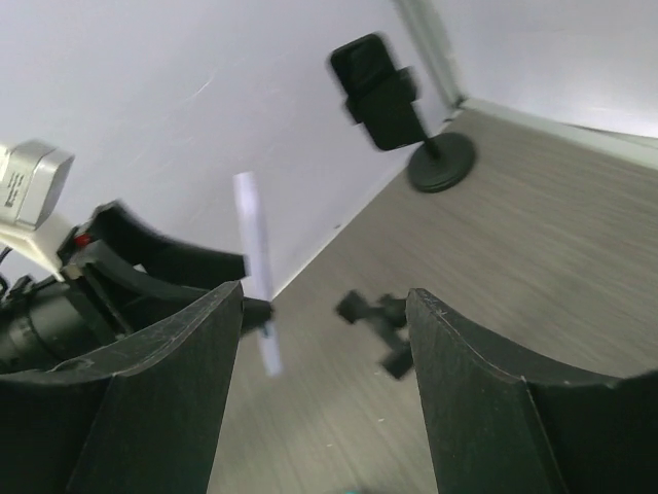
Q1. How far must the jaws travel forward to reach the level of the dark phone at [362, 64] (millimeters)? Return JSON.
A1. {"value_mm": 372}

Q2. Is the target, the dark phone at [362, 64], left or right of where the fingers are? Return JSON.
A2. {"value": "right"}

